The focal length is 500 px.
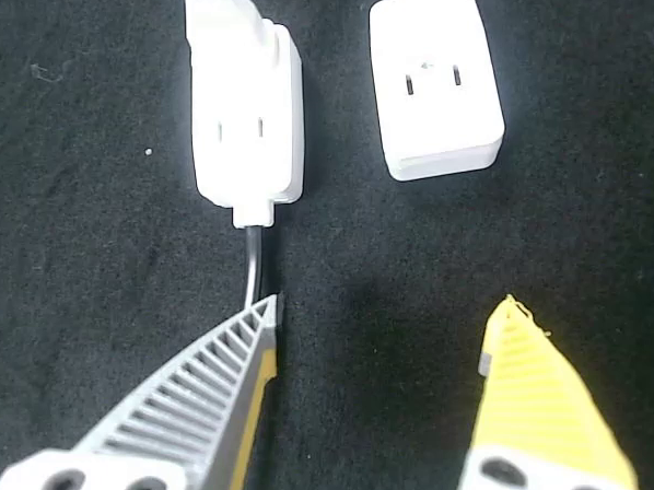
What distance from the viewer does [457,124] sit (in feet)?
0.411

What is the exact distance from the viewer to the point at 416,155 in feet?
0.419

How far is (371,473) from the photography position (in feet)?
0.453

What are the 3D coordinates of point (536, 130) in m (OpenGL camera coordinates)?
(0.059, 0.032, -0.143)

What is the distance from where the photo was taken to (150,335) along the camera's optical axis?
152mm

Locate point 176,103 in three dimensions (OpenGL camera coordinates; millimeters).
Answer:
(-50, 47, -162)

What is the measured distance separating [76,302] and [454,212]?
0.121 m

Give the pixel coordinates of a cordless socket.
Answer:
(438, 81)

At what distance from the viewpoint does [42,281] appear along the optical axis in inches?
6.32

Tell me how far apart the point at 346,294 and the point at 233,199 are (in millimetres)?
42

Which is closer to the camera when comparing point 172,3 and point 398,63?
point 398,63

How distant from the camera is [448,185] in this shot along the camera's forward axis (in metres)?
0.145

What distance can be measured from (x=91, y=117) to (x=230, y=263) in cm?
7.2

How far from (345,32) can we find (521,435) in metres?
0.124

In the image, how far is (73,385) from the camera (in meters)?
0.154

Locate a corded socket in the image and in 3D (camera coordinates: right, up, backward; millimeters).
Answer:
(247, 120), at (-22, 34, -135)

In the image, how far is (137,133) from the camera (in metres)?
0.162
